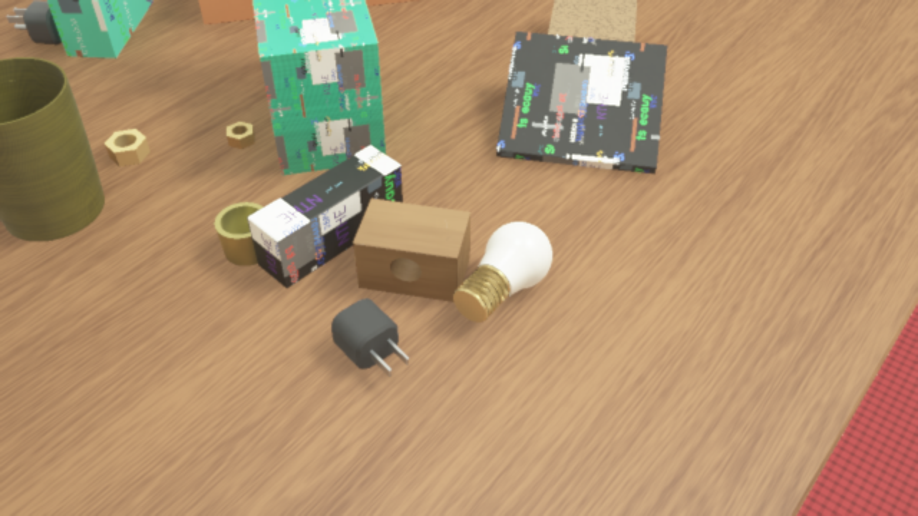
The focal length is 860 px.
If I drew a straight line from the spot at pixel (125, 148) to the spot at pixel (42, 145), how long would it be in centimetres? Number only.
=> 10
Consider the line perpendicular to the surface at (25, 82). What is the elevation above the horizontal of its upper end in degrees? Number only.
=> 1
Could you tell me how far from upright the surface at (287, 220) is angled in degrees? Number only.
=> 90
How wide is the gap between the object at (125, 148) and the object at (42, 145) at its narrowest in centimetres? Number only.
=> 2
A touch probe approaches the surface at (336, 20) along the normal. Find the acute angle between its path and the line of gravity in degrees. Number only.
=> 0
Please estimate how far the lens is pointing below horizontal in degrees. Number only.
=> 45
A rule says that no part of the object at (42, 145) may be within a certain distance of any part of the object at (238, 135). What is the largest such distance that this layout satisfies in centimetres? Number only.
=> 10
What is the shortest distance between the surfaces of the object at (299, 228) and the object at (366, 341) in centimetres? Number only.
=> 6
